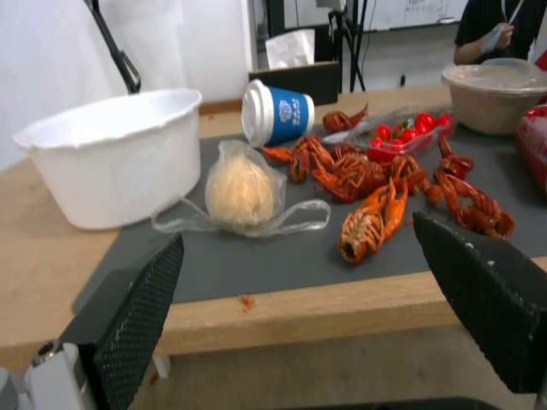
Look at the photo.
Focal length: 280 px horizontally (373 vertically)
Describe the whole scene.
A wooden table with a dark grey mat holds several red crayfish, a clear container of small red tomatoes, a tipped paper cup and a round tan item in a clear plastic bag. A white tub stands on the left and a lidded container is at the back right. Two black gripper fingers come in from the sides, and part of a person in dark clothing is visible in the background.
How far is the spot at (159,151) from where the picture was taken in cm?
roughly 32.4 cm
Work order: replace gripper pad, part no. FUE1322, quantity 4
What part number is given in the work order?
The part number is FUE1322.
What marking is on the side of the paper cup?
The cup has a blue band with a white design printed on it.
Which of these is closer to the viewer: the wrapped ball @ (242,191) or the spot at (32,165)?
the wrapped ball @ (242,191)
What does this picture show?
A robot gripper reaches toward a table with red crayfish, a white tub, a paper cup and other food items on a dark mat.
